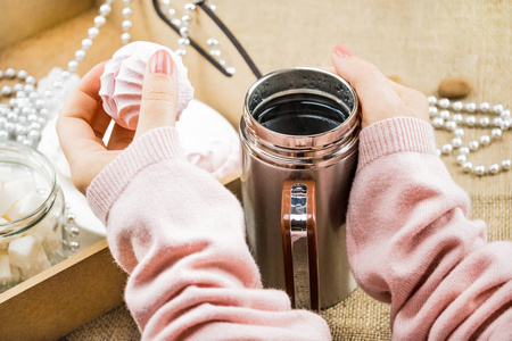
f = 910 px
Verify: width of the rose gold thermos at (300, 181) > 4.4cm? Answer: Yes.
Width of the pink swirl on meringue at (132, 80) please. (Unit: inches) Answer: About 2in.
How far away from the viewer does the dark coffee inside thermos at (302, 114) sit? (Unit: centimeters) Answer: That's 59cm.
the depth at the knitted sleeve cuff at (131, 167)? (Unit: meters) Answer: It's 0.52m away.
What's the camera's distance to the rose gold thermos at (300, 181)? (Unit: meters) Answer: The depth is 0.56m.
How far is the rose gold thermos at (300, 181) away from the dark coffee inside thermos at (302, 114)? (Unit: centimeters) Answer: Best guess: 5cm.
